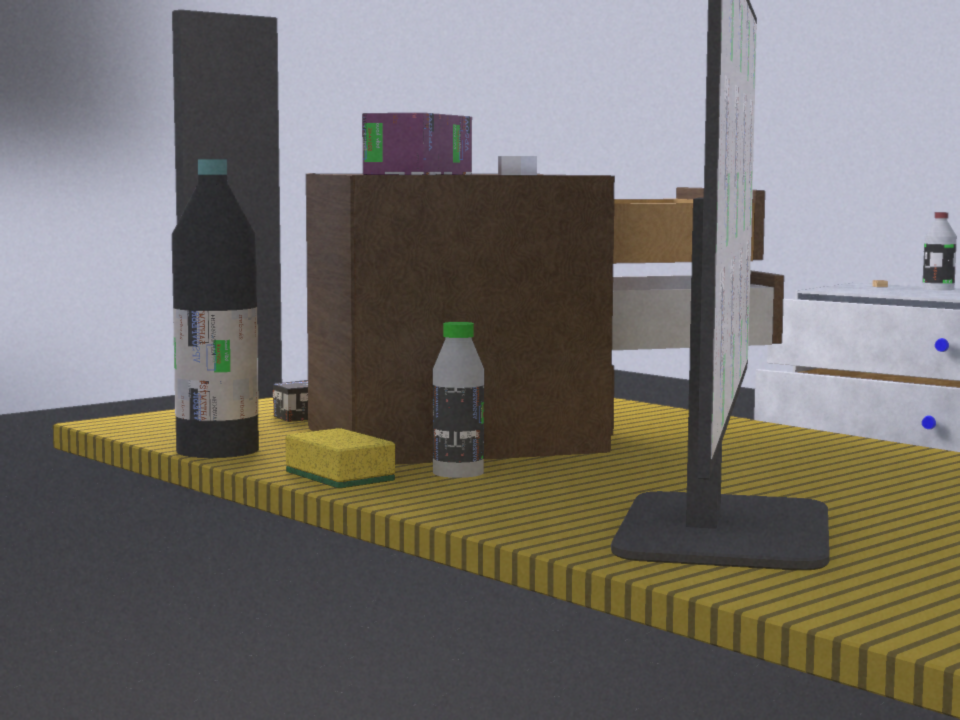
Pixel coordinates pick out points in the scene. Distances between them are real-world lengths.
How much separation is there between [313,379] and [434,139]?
0.323 m

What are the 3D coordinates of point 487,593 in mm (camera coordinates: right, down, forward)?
(18, 555, 3614)

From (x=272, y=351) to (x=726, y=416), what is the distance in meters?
3.845

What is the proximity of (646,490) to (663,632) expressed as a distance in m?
1.946

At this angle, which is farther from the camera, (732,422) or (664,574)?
(732,422)

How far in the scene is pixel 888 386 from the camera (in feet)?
9.909

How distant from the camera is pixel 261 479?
1.490 m

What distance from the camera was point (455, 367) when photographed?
1490 mm

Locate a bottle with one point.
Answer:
[458, 405]

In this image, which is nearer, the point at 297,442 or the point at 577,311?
the point at 297,442

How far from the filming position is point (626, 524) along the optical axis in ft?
4.155

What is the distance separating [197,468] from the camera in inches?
61.72

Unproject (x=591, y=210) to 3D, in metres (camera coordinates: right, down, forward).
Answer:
(0.117, -0.157, 1.595)

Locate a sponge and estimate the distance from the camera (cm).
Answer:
(340, 458), 144.5 cm

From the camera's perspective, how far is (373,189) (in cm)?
152.3

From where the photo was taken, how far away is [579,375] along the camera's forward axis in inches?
63.55

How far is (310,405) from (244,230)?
0.855 feet

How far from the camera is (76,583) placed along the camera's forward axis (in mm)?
3687

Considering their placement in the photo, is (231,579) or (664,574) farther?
(231,579)
